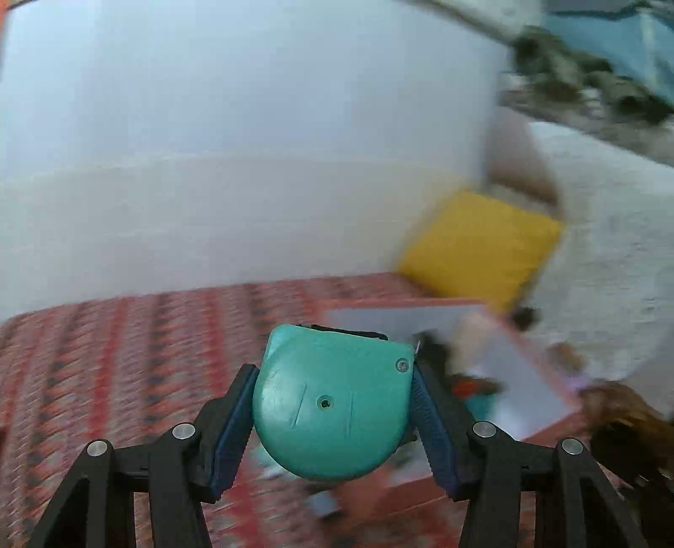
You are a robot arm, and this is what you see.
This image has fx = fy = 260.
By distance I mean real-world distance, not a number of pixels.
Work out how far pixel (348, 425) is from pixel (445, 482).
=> 4.1 centimeters
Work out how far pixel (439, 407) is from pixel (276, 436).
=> 5.9 centimeters
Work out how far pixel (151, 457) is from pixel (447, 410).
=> 9.7 centimeters
